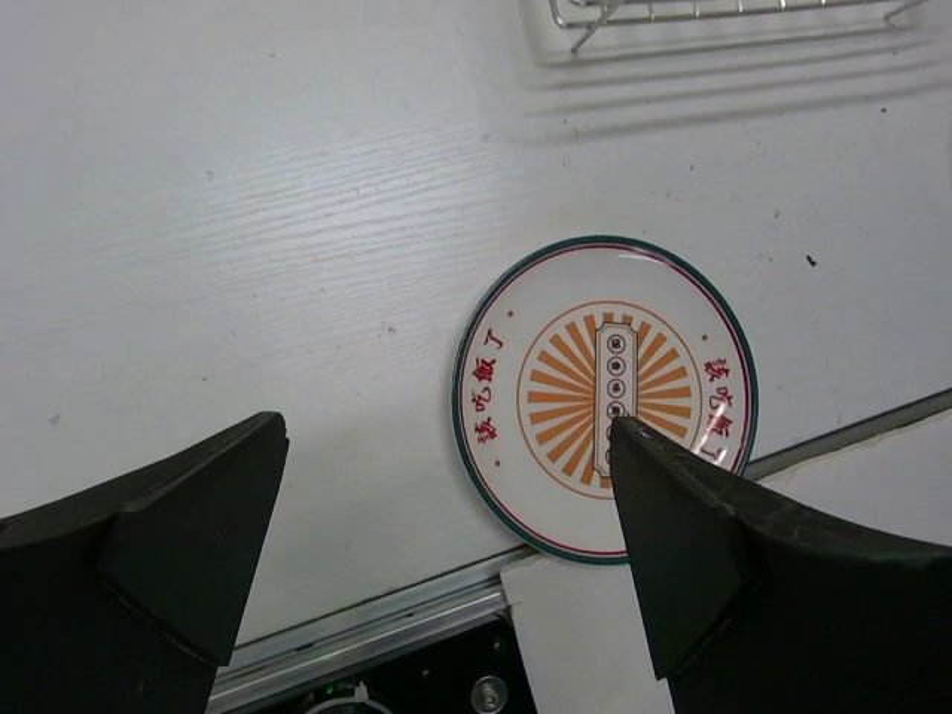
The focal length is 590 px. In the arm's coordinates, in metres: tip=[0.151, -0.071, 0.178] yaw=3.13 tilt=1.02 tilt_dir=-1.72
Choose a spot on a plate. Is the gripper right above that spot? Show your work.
Plate: pixel (600, 327)
Where the gripper would land: (388, 431)
Gap right in the picture ≈ 0.119 m
Gap up in the picture ≈ 0.060 m
Picture right, in the arm's axes = (cos(yaw), sin(yaw)) = (cos(3.13), sin(3.13)) = (-1.000, 0.012)
Picture up, in the arm's axes = (-sin(yaw), cos(yaw)) = (-0.012, -1.000)
Move = gap right · picture right + gap up · picture up = 0.119 · (-1.000, 0.012) + 0.060 · (-0.012, -1.000) = (-0.120, -0.059) m
Target = tip + move = (0.151, -0.071) + (-0.120, -0.059) = (0.031, -0.130) m
Distance to move = √((-0.120)² + (-0.059)²) = 0.134 m
Lined up (within 0.02 m)? 0.134 ≥ 0.02, so no
